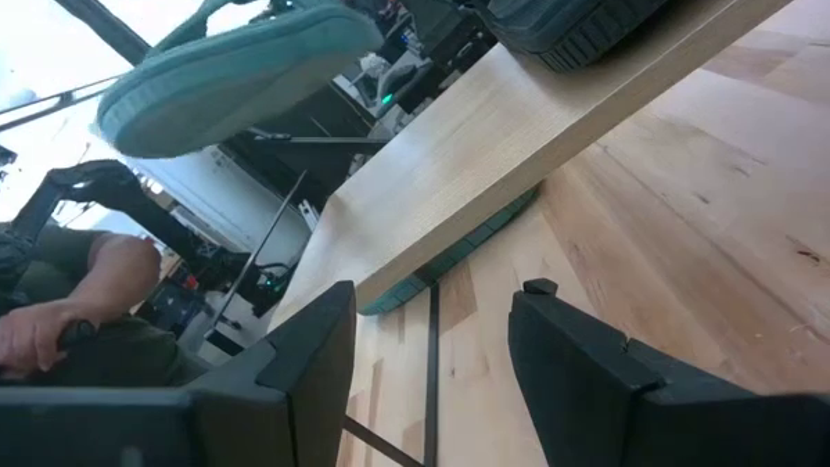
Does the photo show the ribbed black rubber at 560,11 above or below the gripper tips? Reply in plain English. The ribbed black rubber at 560,11 appears above the gripper tips in the photo.
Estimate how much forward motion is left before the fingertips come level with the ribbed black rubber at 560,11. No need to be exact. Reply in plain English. The fingertips would draw level with the ribbed black rubber at 560,11 after a forward move of 5 in.
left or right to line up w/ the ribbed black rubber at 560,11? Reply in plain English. To grasp the ribbed black rubber at 560,11, the jaws have to slide right.
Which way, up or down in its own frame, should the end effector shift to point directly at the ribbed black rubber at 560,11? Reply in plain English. For pointing at the ribbed black rubber at 560,11, the required vertical shift in the tool frame is up.
